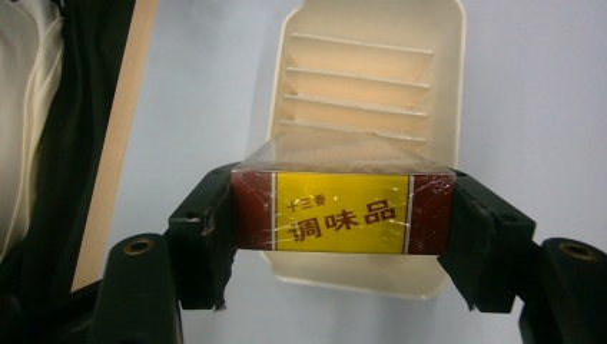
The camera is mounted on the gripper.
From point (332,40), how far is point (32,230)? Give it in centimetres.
It comes to 37.0 cm.
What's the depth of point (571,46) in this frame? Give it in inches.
Roughly 13.4 in from the viewpoint.
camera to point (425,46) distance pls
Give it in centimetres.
27.1 cm.
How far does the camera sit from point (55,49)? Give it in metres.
It's roughly 0.348 m from the lens.
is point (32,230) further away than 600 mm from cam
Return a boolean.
false
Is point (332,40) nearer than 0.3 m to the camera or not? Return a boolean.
true
